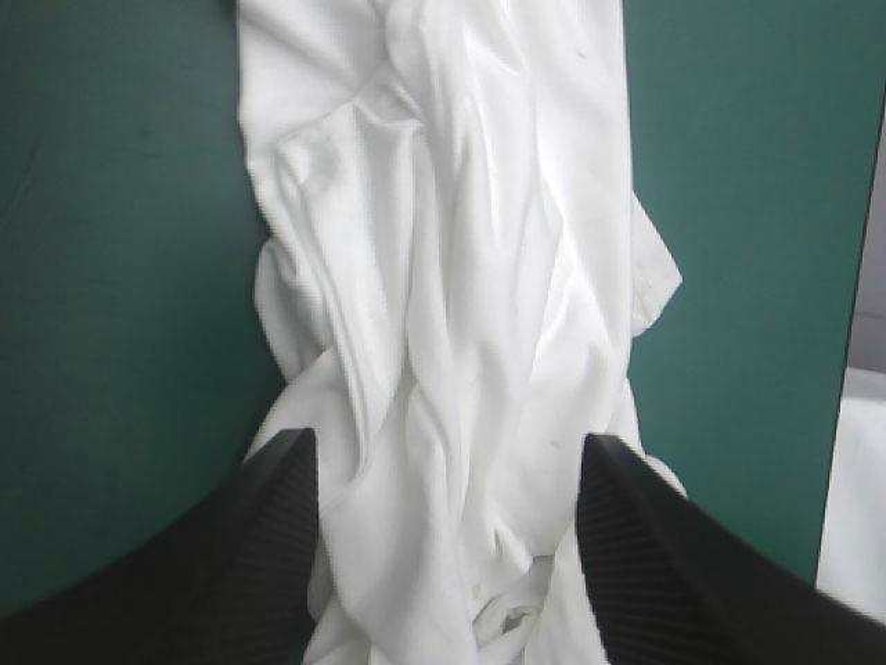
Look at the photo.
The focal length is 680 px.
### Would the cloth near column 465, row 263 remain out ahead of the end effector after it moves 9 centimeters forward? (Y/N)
Y

